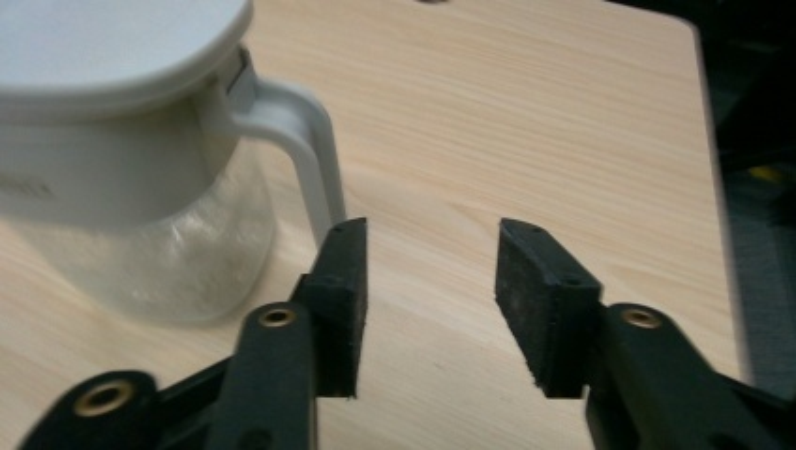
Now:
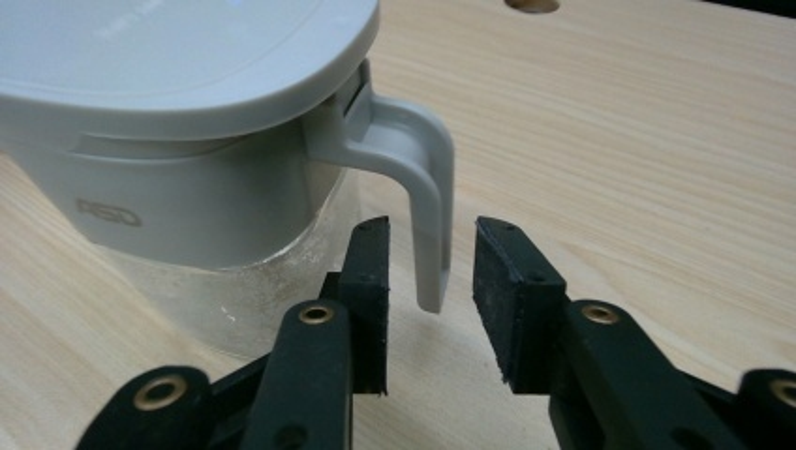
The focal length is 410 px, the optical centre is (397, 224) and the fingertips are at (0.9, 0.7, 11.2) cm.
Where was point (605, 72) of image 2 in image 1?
[493, 54]
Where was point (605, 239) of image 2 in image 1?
[489, 198]
